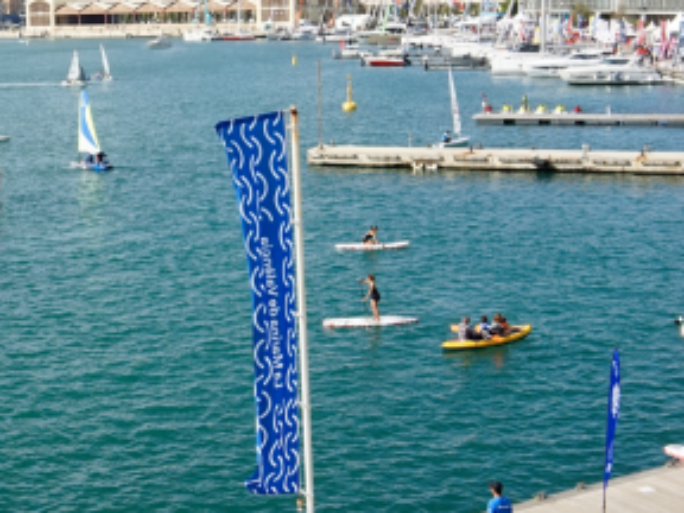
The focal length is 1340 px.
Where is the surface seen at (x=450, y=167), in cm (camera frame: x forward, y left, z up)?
(7634, -599, 500)

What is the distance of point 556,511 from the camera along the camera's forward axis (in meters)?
23.2

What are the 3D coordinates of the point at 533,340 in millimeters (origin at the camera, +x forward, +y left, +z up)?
(39056, -5395, -2401)

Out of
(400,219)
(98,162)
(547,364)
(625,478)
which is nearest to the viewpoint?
(625,478)

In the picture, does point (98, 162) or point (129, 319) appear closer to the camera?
point (129, 319)

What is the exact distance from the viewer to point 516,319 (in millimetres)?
41935

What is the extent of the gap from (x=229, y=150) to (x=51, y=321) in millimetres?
28453

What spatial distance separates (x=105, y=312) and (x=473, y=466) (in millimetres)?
18147

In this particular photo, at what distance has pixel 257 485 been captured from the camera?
52.7ft

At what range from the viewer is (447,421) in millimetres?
31994

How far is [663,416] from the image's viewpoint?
32146 mm

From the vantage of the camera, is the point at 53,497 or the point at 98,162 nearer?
the point at 53,497

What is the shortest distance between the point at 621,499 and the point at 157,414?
12660mm

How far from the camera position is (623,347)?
38.2 meters

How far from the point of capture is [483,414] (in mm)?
32483

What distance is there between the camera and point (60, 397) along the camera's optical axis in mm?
33777

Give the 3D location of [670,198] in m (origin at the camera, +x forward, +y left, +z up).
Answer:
(65.99, -15.54, 2.77)

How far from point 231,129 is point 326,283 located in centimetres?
3241

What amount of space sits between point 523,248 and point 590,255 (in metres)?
2.84

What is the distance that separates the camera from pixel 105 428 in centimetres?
3136

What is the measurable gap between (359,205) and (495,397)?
3176 cm

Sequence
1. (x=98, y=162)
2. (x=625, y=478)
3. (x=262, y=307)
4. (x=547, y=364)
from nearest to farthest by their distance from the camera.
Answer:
(x=262, y=307), (x=625, y=478), (x=547, y=364), (x=98, y=162)

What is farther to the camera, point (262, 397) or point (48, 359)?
point (48, 359)
